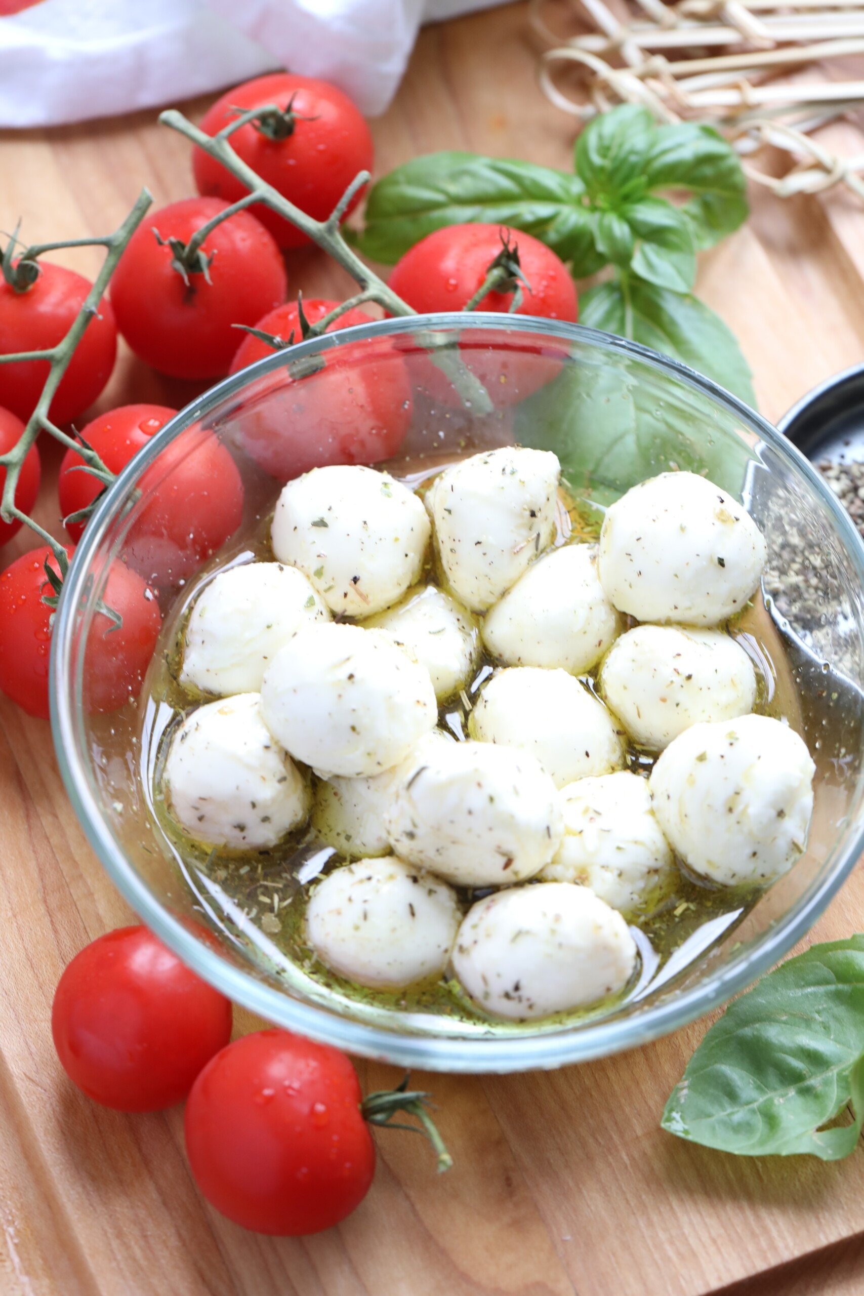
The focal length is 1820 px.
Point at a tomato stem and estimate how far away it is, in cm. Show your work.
Pixel: (328, 240)
Endpoints: (172, 108), (491, 403)
Span in pixels = sqrt((491 - 172)^2 + (403 - 108)^2) = 434 px
Actual span ≈ 8.0 cm
Distance from the camera = focal length * actual span / span in pixels = 1820 * 8.0 / 434 = 33.5 cm
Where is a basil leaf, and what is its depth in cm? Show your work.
Pixel: (477, 201)
Endpoints: (368, 201), (586, 209)
Span in pixels = sqrt((586 - 368)^2 + (209 - 201)^2) = 218 px
Actual span ≈ 4.5 cm
Distance from the camera = focal length * actual span / span in pixels = 1820 * 4.5 / 218 = 37.6 cm
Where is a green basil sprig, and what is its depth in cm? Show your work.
Pixel: (598, 225)
Endpoints: (383, 178), (710, 244)
Span in pixels = sqrt((710 - 383)^2 + (244 - 178)^2) = 334 px
Actual span ≈ 6.8 cm
Distance from the camera = focal length * actual span / span in pixels = 1820 * 6.8 / 334 = 37.1 cm
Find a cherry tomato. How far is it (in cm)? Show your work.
Pixel: (279, 1134)
Endpoints: (245, 1036), (313, 1230)
Span in pixels = sqrt((313 - 245)^2 + (1230 - 1036)^2) = 206 px
Actual span ≈ 3.2 cm
Distance from the camera = focal length * actual span / span in pixels = 1820 * 3.2 / 206 = 28.3 cm
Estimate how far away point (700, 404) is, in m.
0.33
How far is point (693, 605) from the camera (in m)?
0.31
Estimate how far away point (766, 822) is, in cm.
28.4
